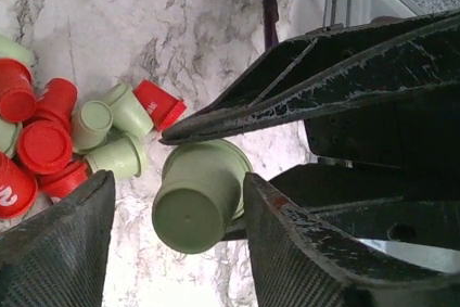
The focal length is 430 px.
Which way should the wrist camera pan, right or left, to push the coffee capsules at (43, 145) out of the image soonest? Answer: right
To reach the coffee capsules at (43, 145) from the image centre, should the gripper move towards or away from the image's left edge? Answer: towards
